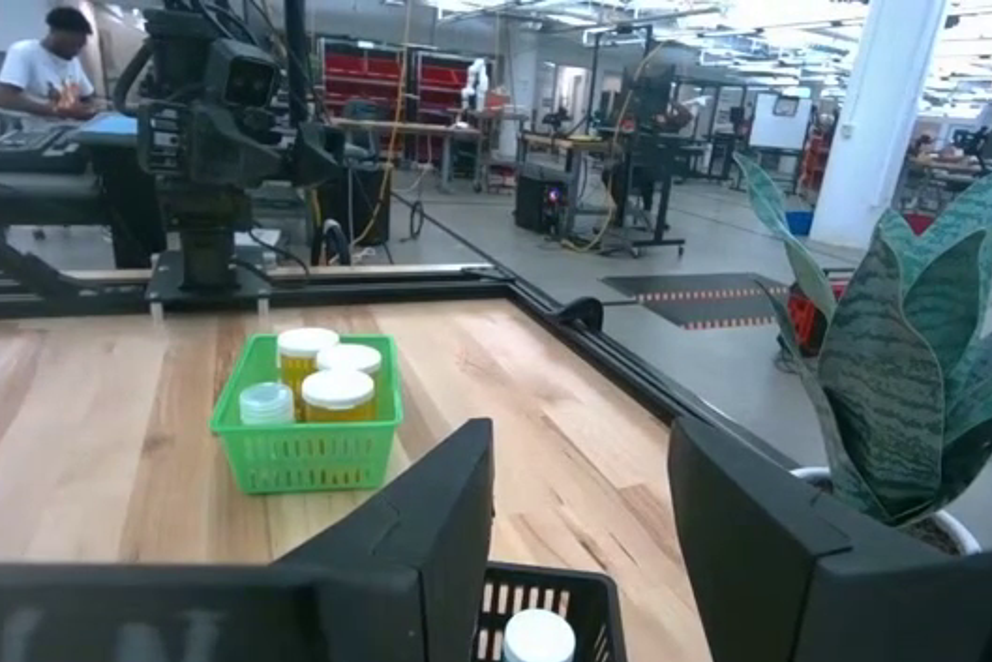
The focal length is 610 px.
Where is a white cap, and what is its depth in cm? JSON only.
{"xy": [541, 638], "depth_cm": 23.6}
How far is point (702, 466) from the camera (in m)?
0.089
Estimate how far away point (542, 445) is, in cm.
47.9
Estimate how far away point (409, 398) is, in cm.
53.1
